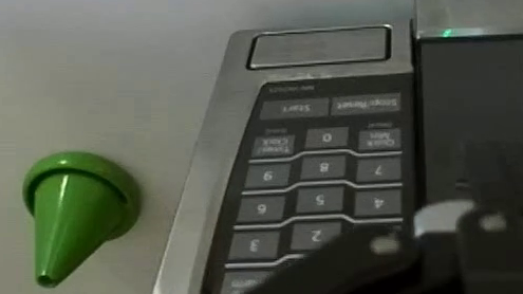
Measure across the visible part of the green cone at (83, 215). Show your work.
Actual size ≈ 5.9 cm
Endpoints: (35, 223), (138, 207)
Size in pixels = √((138 − 35)² + (223 − 207)²) = 104 px
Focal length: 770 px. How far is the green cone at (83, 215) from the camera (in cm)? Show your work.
Depth = focal length × actual size / size in pixels = 770 × 5.9 / 104 = 43.7 cm
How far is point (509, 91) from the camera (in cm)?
30.1
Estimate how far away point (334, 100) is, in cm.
32.2
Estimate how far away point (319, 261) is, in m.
0.115
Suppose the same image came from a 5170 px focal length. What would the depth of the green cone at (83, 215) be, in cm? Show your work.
Depth = focal length × actual size / size in pixels = 5170 × 5.9 / 104 = 293.3 cm
